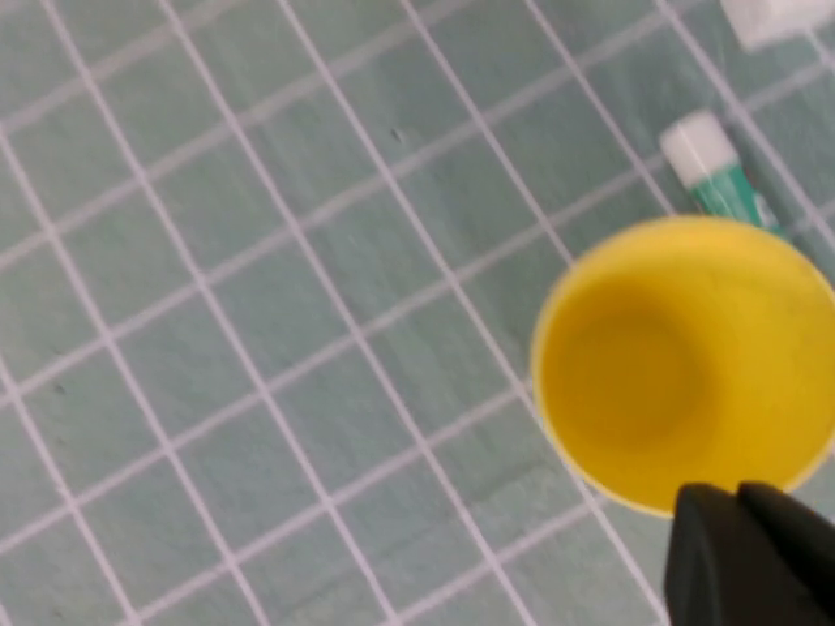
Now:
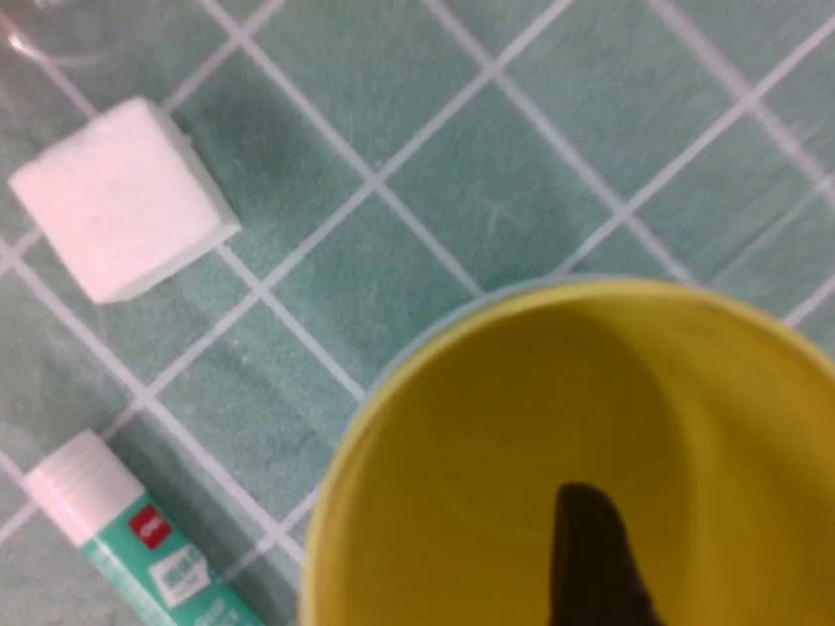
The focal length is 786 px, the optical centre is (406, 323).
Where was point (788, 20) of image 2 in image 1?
out of view
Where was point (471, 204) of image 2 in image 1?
out of view
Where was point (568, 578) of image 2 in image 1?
on the gripper
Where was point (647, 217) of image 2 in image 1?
out of view
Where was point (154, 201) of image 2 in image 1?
out of view
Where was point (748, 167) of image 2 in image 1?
out of view
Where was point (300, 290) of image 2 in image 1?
out of view
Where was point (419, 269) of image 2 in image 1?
out of view
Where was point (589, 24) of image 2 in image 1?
out of view
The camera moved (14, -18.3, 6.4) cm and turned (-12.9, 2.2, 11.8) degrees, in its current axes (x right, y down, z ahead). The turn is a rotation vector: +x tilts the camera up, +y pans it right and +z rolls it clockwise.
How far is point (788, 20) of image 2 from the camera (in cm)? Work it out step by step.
Match in image 1: out of view, so can't triangulate
Depth by eye ≈ 20.6 cm
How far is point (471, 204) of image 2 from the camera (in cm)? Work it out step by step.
Match in image 1: out of view, so can't triangulate
Depth by eye ≈ 20.9 cm
